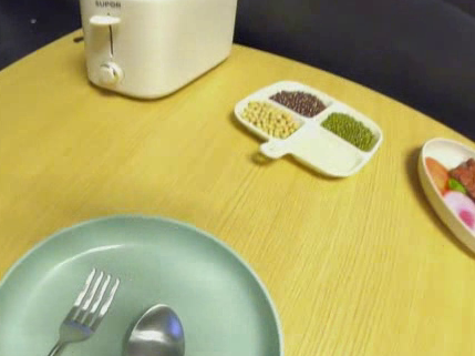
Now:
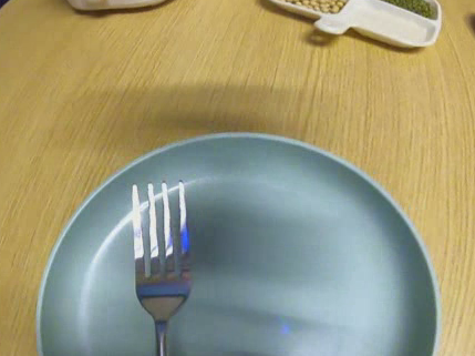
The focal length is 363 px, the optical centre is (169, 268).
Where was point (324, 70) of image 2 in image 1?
[254, 186]
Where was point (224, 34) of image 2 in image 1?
[191, 141]
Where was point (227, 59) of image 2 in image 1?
[185, 162]
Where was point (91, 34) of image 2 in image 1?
[93, 109]
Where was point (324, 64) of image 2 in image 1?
[256, 181]
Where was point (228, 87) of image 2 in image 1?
[176, 184]
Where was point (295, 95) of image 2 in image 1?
[223, 202]
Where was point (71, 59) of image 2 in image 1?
[69, 126]
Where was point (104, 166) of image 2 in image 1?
[64, 221]
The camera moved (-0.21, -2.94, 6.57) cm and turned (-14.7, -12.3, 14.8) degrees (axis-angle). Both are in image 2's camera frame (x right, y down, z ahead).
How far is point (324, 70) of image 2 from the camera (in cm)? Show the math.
Same point in image 1: (254, 186)
Lens distortion: too large to triangulate
Estimated depth ≈ 21.0 cm
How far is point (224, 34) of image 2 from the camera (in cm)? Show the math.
Same point in image 1: (191, 141)
Lens distortion: too large to triangulate
Estimated depth ≈ 24.2 cm
